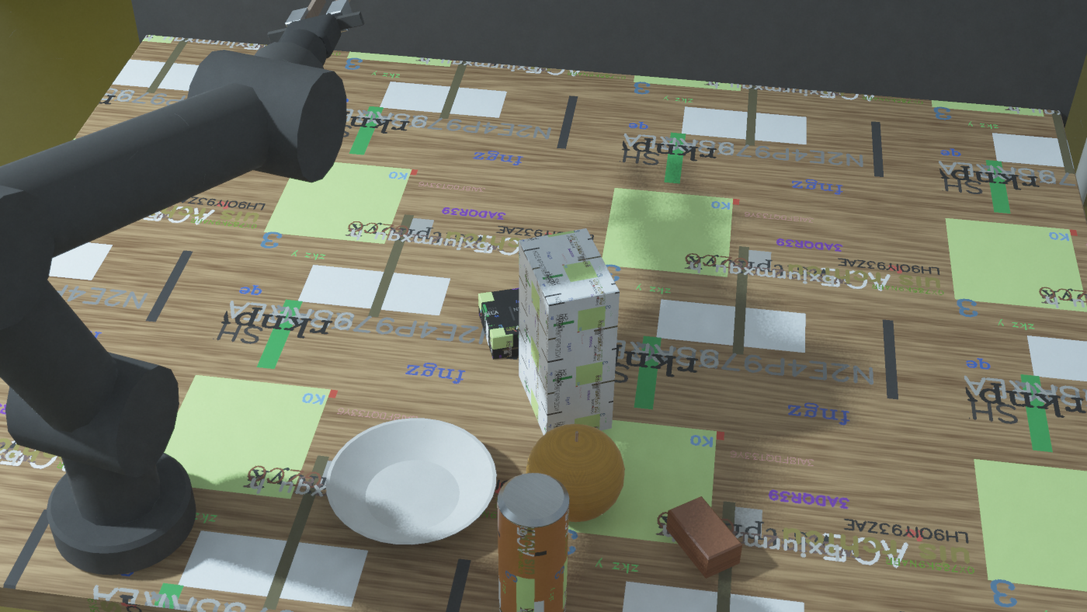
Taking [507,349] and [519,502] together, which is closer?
[519,502]

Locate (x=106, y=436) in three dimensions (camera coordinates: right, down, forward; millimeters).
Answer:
(-324, 97, 1059)

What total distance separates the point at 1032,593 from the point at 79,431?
2.491 ft

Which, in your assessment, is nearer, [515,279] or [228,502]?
[228,502]

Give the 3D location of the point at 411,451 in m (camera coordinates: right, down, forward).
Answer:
(-0.116, 0.128, 1.254)

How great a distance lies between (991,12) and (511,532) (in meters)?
0.937

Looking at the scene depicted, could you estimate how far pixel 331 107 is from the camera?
1.126m

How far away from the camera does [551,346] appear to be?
1.201m

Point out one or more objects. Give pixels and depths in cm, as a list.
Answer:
- block [703, 537]: 116.0 cm
- can [533, 544]: 104.4 cm

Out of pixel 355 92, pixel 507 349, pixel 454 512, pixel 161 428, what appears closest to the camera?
pixel 161 428

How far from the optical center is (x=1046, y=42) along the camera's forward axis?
1642 mm

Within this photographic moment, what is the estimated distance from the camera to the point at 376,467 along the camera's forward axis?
1.241 meters

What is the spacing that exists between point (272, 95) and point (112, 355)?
23.5 centimetres

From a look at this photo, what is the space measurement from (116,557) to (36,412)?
0.474 ft

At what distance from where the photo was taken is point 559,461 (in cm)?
116.1

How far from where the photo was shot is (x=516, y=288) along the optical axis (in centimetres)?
139.2

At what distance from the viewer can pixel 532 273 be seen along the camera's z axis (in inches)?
47.51

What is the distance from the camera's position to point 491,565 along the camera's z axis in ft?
3.836
